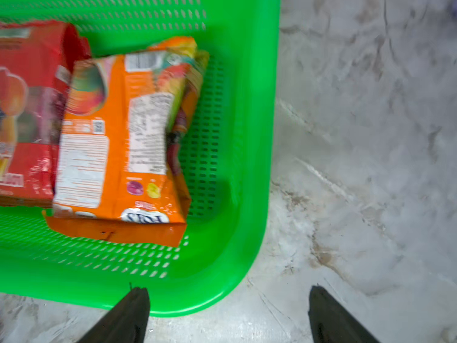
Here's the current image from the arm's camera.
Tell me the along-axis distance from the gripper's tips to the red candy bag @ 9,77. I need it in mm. 152 millimeters
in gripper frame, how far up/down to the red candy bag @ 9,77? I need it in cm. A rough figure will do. up by 8 centimeters
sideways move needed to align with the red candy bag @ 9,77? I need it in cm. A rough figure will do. left by 21 centimeters
